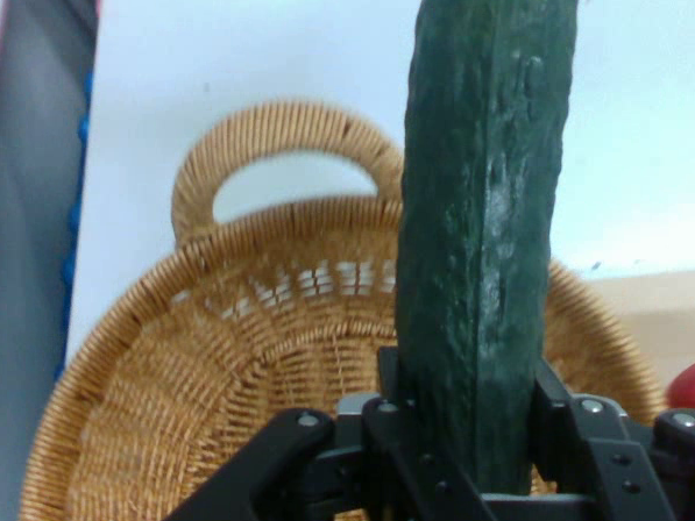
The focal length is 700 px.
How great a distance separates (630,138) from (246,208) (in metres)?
0.224

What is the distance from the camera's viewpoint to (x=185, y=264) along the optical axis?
31.8 centimetres

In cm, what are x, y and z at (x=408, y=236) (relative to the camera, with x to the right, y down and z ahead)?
(1.3, -0.5, 14.8)

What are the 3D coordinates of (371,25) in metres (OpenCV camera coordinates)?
(0.016, -0.151, 0.453)

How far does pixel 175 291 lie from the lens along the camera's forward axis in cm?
32.4

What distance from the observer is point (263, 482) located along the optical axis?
4.39 inches

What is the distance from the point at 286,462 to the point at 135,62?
408mm

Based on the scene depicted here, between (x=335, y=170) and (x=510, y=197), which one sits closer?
(x=510, y=197)

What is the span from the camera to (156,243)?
1.372 feet

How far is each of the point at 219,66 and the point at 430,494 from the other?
0.401m

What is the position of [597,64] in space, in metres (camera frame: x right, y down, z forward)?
(0.148, -0.116, 0.421)

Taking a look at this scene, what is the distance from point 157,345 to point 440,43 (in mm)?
240

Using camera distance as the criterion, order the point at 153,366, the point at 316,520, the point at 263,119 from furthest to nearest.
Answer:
the point at 153,366, the point at 263,119, the point at 316,520

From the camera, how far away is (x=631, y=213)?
386 millimetres

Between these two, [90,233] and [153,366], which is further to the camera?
[90,233]

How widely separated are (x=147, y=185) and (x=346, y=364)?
0.173m

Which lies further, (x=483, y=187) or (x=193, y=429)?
(x=193, y=429)

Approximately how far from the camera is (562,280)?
0.973 feet

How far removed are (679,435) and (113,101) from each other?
1.352ft

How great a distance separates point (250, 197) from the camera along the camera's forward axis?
42.2 cm

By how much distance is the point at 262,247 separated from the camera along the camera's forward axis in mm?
331

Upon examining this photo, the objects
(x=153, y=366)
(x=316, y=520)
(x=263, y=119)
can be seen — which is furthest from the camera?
(x=153, y=366)

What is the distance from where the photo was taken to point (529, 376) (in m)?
0.146
